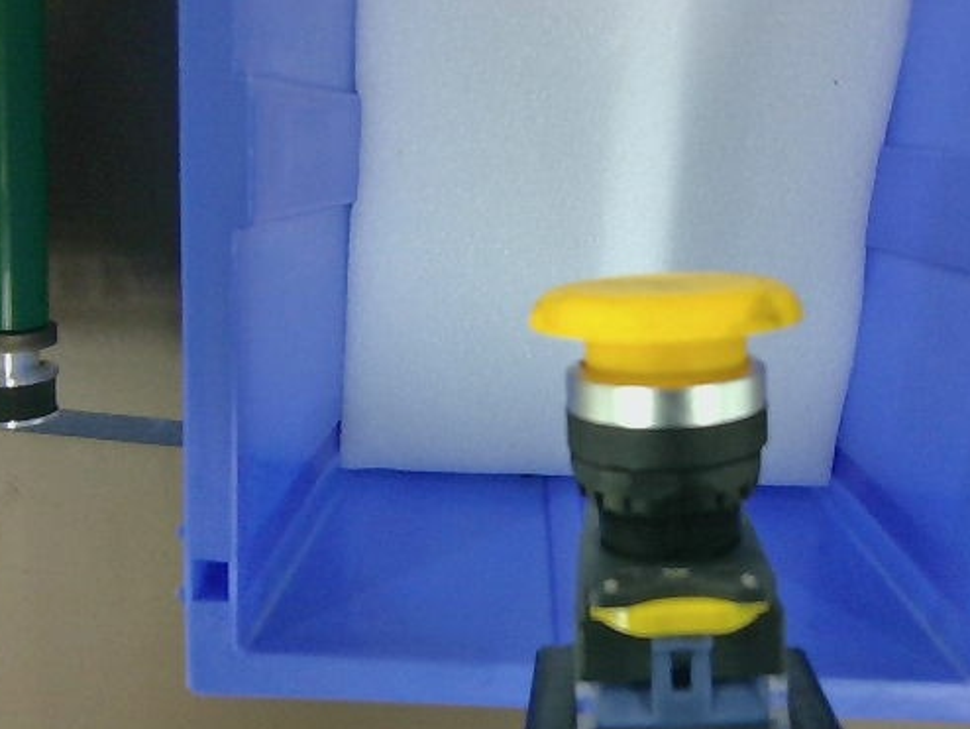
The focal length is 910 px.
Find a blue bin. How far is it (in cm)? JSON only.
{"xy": [338, 584], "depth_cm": 24.8}
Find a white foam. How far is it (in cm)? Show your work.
Position in the image: (613, 87)
Endpoints: (361, 175), (868, 193)
Apparent span = √((868 - 361)² + (193 - 175)²) = 507 px
Physical span ≈ 16.8 cm
Depth = focal length · physical span / apparent span = 910 · 16.8 / 507 = 30.2 cm
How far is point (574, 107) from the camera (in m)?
0.294
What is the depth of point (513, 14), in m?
0.285
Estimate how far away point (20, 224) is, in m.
0.253
